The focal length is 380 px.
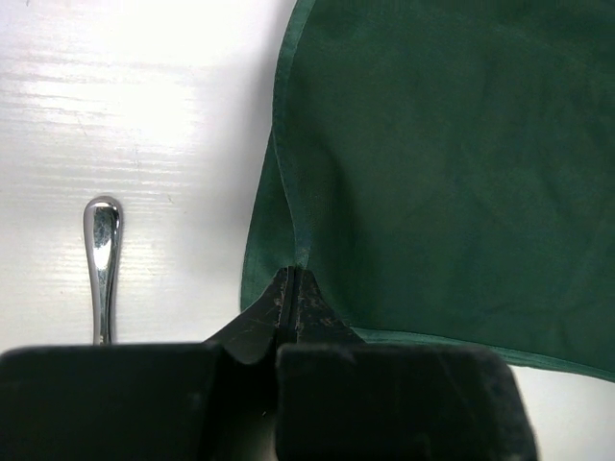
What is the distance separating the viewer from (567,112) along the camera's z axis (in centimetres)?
22.6

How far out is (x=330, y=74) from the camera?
0.19m

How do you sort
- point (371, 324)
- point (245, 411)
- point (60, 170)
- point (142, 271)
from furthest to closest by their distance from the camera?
point (371, 324), point (142, 271), point (60, 170), point (245, 411)

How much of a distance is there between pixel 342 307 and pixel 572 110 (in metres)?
0.18

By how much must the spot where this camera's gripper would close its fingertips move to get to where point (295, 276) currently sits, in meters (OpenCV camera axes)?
(0.001, -0.002, -0.015)

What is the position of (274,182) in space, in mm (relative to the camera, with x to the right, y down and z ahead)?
(-19, -29, 203)

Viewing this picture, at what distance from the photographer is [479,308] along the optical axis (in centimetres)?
25.6

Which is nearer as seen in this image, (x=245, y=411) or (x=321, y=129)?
(x=245, y=411)

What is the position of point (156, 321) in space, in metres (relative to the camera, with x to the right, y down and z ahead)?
(-0.090, 0.050, 0.218)

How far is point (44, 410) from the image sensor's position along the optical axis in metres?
0.03

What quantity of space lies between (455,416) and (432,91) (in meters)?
0.21

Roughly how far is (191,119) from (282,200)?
0.06 meters

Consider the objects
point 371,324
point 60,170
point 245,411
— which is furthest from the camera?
point 371,324

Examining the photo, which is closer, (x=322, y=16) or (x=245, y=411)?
(x=245, y=411)

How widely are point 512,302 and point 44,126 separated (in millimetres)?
296

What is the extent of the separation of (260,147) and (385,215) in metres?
0.08

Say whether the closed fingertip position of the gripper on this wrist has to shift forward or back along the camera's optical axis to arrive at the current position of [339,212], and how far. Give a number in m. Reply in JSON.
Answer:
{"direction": "forward", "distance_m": 0.066}

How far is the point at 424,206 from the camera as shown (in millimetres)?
226

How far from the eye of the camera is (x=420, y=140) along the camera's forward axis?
21.2 cm

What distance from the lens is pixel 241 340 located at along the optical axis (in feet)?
0.26

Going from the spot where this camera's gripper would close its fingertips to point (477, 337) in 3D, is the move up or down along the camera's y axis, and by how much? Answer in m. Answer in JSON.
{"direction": "down", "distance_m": 0.056}

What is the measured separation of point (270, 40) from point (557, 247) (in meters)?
0.23

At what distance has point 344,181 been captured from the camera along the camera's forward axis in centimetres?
21.1

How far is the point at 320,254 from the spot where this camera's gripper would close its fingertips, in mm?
67

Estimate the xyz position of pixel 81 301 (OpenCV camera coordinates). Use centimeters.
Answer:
(-12.6, 3.6, 20.4)

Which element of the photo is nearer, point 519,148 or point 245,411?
point 245,411

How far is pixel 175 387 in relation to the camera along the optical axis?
1.25 inches
